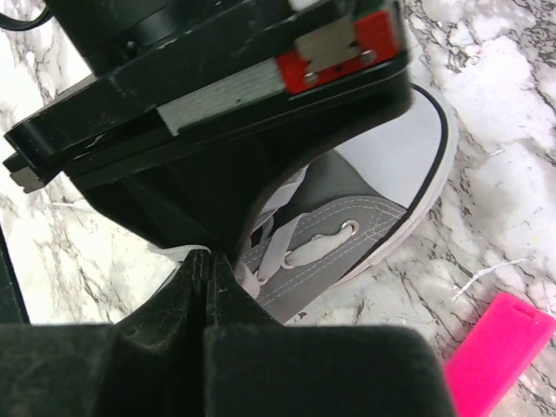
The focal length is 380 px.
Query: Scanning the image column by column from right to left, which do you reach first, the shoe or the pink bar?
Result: the pink bar
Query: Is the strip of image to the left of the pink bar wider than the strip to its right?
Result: yes
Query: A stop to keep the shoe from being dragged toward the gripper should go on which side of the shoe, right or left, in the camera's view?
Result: left
